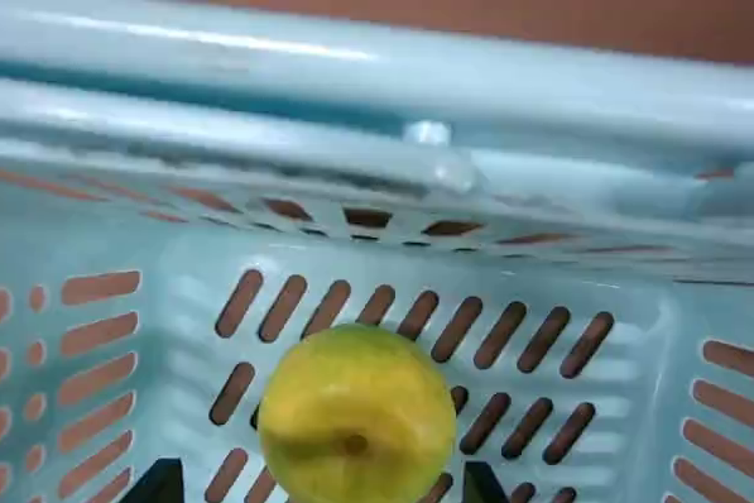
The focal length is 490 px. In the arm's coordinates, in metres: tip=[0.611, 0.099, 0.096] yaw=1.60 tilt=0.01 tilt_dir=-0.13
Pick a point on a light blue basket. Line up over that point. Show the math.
Light blue basket: pixel (166, 167)
Going straight down, the gripper lands at: (331, 437)
Error right in the image ~ -0.020 m
Error up in the image ~ 0.084 m
Image right, in the arm's axes = (cos(yaw), sin(yaw)) = (cos(1.60), sin(1.60)) = (-0.029, 1.000)
Image up, in the arm's axes = (-sin(yaw), cos(yaw)) = (-1.000, -0.029)
Move = error right * image right + error up * image up = -0.020 * (-0.029, 1.000) + 0.084 * (-1.000, -0.029) = (-0.083, -0.022) m
Target = tip + move = (0.611, 0.099) + (-0.083, -0.022) = (0.528, 0.077) m
Length of the move = sqrt((-0.083)**2 + (-0.022)**2) = 0.086 m
Lined up to begin with (within 0.02 m)? 0.086 >= 0.02, so no
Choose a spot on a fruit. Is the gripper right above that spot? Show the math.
Fruit: pixel (356, 424)
Going straight down, the gripper lands at: (331, 437)
Error right in the image ~ 0.010 m
Error up in the image ~ 0.006 m
Image right, in the arm's axes = (cos(yaw), sin(yaw)) = (cos(1.60), sin(1.60)) = (-0.029, 1.000)
Image up, in the arm's axes = (-sin(yaw), cos(yaw)) = (-1.000, -0.029)
Move = error right * image right + error up * image up = 0.010 * (-0.029, 1.000) + 0.006 * (-1.000, -0.029) = (-0.006, 0.010) m
Target = tip + move = (0.611, 0.099) + (-0.006, 0.010) = (0.605, 0.109) m
Length of the move = sqrt((-0.006)**2 + 0.010**2) = 0.012 m
Lined up (within 0.02 m)? 0.012 < 0.02, so yes
